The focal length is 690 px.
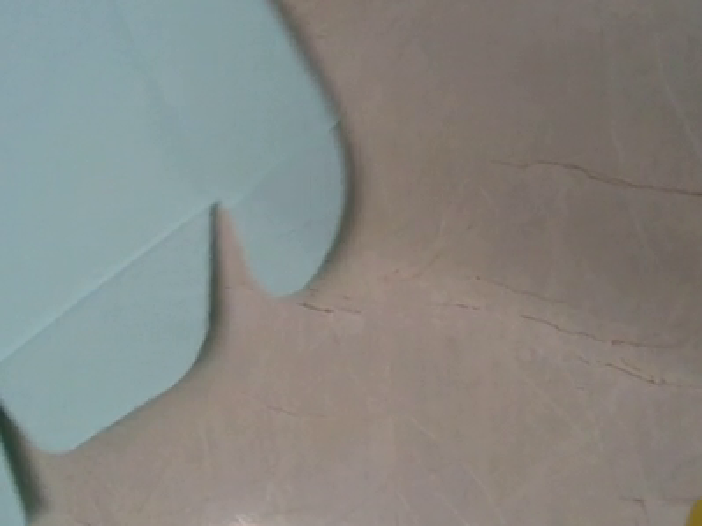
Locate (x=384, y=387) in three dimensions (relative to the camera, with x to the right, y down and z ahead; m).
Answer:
(0.008, 0.029, 0.160)

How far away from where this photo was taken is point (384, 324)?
0.526 feet

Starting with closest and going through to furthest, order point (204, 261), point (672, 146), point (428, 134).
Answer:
point (672, 146) < point (428, 134) < point (204, 261)

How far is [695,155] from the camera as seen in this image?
0.134m

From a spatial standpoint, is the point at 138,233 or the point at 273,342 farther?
the point at 138,233

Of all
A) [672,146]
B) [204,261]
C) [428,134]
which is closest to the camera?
[672,146]

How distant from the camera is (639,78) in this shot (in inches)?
5.46

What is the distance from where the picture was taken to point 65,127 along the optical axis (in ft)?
0.679

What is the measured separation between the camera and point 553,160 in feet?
0.476

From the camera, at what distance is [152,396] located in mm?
189

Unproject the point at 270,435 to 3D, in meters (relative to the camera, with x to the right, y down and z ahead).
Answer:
(-0.020, 0.043, 0.172)

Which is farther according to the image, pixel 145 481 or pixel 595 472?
pixel 145 481

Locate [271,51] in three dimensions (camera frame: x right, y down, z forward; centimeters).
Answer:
(-2.0, -5.4, 17.6)

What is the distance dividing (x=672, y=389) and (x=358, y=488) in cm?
7.2

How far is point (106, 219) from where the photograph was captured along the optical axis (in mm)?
199

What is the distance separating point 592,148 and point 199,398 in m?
0.114

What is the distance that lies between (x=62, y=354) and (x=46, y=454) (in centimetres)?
3.2

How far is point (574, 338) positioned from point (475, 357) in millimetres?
21

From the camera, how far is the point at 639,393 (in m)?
0.137

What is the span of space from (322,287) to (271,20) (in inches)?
2.74

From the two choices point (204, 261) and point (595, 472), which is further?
point (204, 261)

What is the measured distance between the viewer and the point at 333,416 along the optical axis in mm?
165

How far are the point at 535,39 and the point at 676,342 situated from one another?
68 millimetres
